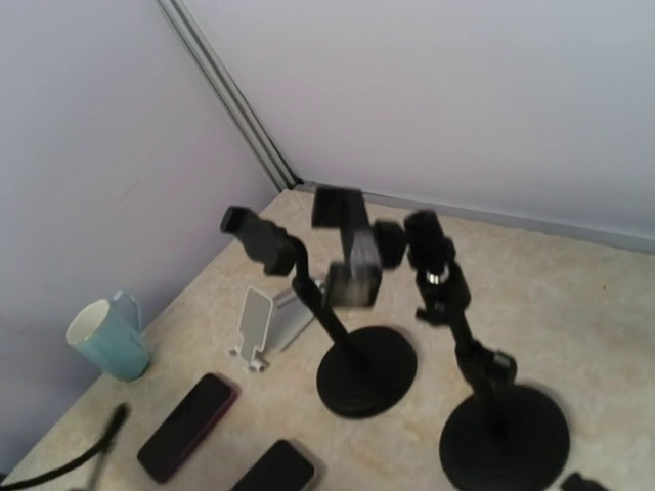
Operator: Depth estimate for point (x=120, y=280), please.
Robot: Somewhere near 84.1 centimeters.
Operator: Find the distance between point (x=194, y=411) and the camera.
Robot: 62.0 centimeters or so.
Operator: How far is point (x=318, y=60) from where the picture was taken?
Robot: I'd say 68.5 centimeters.
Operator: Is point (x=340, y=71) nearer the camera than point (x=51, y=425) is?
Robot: Yes
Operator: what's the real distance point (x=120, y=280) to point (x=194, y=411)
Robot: Close to 32.1 centimeters.
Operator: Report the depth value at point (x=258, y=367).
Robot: It's roughly 62.7 centimeters from the lens.
